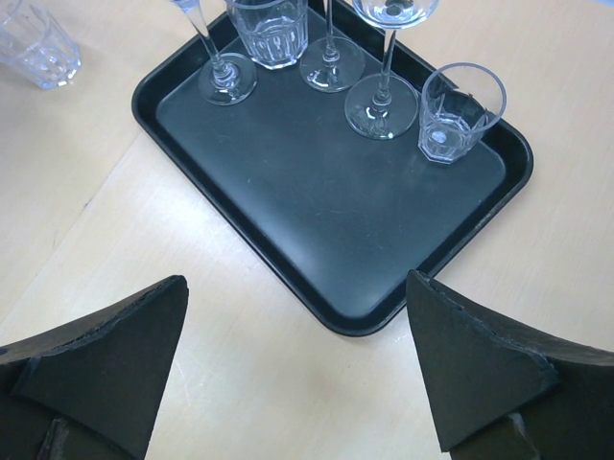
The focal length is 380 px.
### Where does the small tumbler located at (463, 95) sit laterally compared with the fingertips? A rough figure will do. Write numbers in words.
Fourteen centimetres to the right

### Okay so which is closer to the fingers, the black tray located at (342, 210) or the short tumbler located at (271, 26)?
The black tray

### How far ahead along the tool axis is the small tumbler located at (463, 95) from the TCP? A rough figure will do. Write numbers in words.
Twenty-one centimetres

